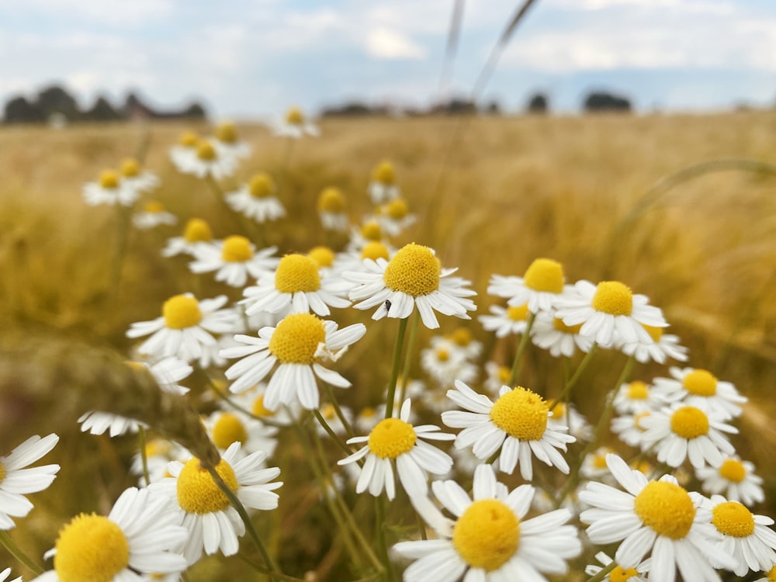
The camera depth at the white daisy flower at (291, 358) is 109 mm.
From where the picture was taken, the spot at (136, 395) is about 68 mm away.
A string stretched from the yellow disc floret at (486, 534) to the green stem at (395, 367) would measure 28 mm.
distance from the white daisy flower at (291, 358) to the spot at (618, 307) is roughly 66 mm
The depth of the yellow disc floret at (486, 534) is 88 mm.
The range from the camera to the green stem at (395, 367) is 106 mm.
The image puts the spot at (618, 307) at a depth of 138 mm.
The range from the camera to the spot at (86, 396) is 65 mm.
